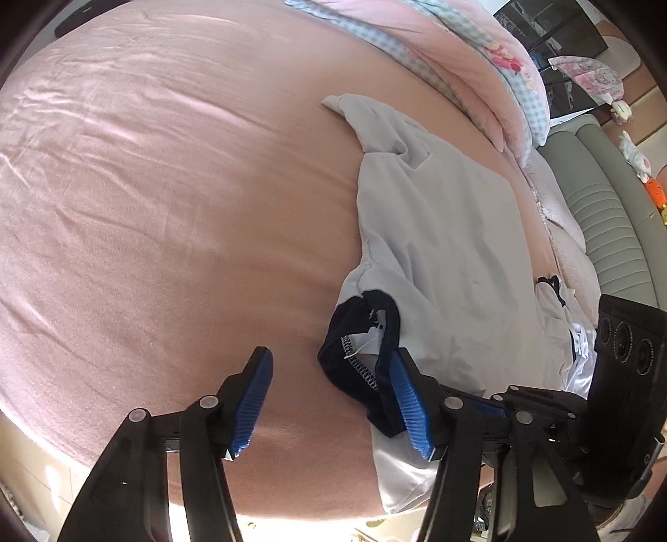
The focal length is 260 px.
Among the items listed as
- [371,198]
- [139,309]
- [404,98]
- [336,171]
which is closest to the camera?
[139,309]

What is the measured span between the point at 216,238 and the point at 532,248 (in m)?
0.580

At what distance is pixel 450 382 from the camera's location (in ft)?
0.441

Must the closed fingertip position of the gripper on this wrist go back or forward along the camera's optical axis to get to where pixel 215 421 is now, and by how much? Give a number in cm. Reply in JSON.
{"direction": "back", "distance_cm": 6.4}

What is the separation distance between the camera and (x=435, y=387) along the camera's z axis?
81mm

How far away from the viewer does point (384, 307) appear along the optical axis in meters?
0.125

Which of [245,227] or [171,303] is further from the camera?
[245,227]

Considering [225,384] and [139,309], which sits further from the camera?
[139,309]

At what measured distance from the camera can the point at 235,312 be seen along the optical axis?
131 millimetres

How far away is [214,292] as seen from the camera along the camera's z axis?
12.9cm

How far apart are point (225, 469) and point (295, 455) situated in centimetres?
3.9

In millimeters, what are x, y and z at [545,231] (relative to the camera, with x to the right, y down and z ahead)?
(658, -162, 561)

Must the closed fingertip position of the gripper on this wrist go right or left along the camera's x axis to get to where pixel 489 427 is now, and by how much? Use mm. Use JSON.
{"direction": "right", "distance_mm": 52}

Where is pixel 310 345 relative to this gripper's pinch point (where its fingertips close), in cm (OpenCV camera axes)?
(-1.1, 0.0, 1.3)

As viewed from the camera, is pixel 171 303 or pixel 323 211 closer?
pixel 171 303

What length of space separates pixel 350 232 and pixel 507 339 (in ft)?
0.622

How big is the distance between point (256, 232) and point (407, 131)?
0.175 m

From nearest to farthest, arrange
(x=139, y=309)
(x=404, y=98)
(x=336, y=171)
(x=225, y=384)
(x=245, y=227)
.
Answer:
(x=225, y=384) → (x=139, y=309) → (x=245, y=227) → (x=336, y=171) → (x=404, y=98)

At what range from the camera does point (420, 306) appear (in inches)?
5.45

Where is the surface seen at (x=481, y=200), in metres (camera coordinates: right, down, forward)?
(0.193, -0.107, 0.271)

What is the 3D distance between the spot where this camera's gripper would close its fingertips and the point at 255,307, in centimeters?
4.7

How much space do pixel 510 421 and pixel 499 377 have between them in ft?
0.542

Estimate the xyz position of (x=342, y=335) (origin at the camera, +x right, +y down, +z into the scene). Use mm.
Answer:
(6, 25, 124)

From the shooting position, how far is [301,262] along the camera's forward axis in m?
0.161

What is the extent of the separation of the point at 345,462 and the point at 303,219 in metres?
0.161

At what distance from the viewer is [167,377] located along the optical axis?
10.2cm

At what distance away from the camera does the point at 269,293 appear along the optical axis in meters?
0.144
